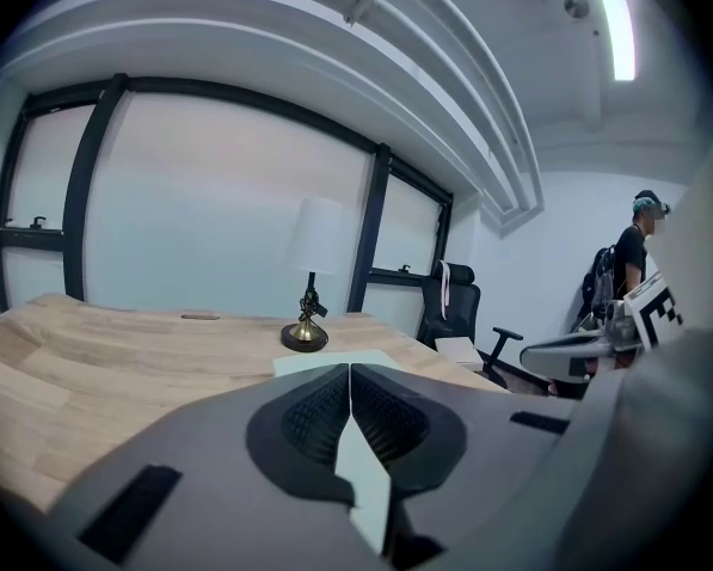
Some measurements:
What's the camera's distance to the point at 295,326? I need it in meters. I'd say 0.496m.
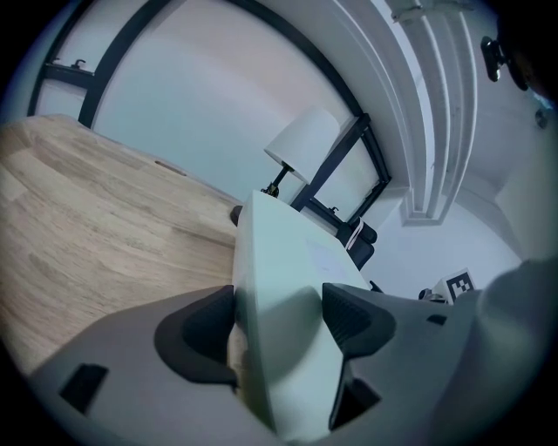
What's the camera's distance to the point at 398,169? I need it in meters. I'd say 1.030m.
